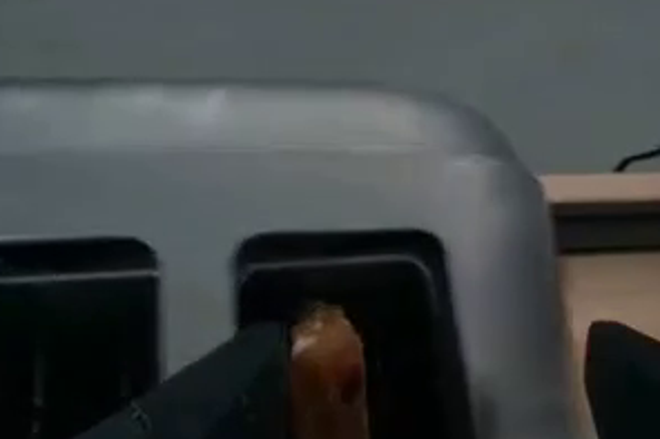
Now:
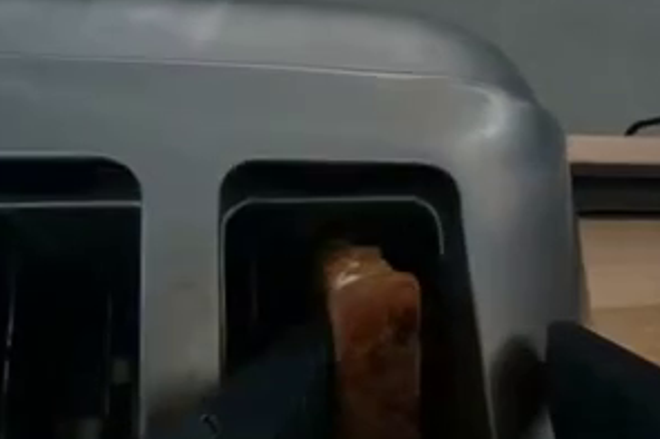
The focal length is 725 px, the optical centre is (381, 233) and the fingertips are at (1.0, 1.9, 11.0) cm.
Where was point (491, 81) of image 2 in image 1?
[475, 148]
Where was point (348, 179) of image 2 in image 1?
[346, 245]
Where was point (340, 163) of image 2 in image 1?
[337, 232]
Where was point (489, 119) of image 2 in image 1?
[473, 184]
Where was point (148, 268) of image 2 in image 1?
[168, 332]
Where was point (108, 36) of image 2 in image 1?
[116, 127]
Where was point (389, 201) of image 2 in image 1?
[384, 262]
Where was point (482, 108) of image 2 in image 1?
[467, 174]
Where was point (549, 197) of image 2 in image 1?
[531, 253]
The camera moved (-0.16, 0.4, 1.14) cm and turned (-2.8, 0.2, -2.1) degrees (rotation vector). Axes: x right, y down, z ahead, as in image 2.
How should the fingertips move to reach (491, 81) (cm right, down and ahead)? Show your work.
In image 1: (475, 148)
Lens distortion: small
Corrected for the turn = (475, 148) rotated by (2.8, -0.2, 2.1) degrees = (477, 115)
Shift in y = 115 - 81 = 34 px
Pixels from centre = 115 - 233 = -118 px
Depth = (focal length * move down - pixels from centre * move ahead) / shift = (725 * 0.4 - (-118) * 1.14) / 34 = (290 - (-134.52)) / 34 = 424.52 / 34 = 12.5 cm
Right of the camera = (x - centre x) * depth / focal length = (491 - 381) * 12.5 / 725 = 1.9 cm
Down from the camera = (y - centre y) * depth / focal length = (81 - 233) * 12.5 / 725 = -2.6 cm
From the fingertips = (right, down, depth) - fingertips = (1.9, -2.6, 12.5) - (1.0, 1.9, 11.0) = (0.9, -4.5, 1.5) cm
Would the fingertips close on that exact spot? no
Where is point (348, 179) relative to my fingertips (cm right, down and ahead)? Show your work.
In image 1: (346, 245)
Lens distortion: small
Corrected for the turn = (346, 245) rotated by (2.8, -0.2, 2.1) degrees = (344, 208)
Shift in y = 208 - 179 = 29 px
Pixels from centre = 208 - 233 = -25 px
Depth = (focal length * move down - pixels from centre * move ahead) / shift = (725 * 0.4 - (-25) * 1.14) / 29 = (290 - (-28.5)) / 29 = 318.5 / 29 = 11.0 cm
Right of the camera = (x - centre x) * depth / focal length = (348 - 381) * 11.0 / 725 = -0.5 cm
Down from the camera = (y - centre y) * depth / focal length = (179 - 233) * 11.0 / 725 = -0.8 cm
From the fingertips = (right, down, depth) - fingertips = (-0.5, -0.8, 11.0) - (1.0, 1.9, 11.0) = (-1.5, -2.7, 0.0) cm
Would the fingertips close on that exact spot? no
